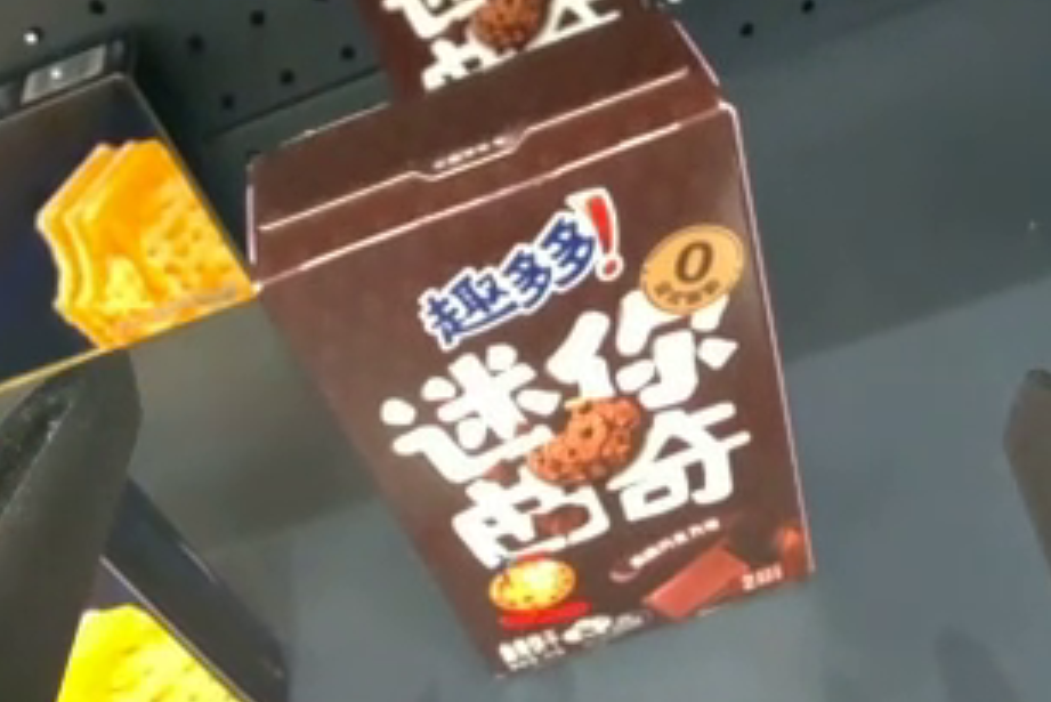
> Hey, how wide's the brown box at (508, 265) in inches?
Around 3.4 inches.
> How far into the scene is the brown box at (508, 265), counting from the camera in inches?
Around 8.1 inches.
